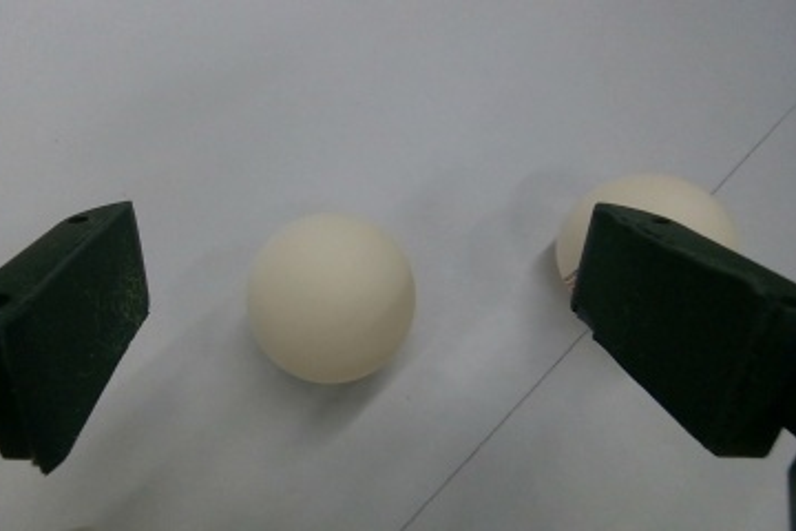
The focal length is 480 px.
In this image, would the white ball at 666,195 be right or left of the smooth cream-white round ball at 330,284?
Right.
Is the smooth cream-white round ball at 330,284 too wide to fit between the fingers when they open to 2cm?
Yes.
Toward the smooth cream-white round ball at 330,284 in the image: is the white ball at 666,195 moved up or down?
Down.
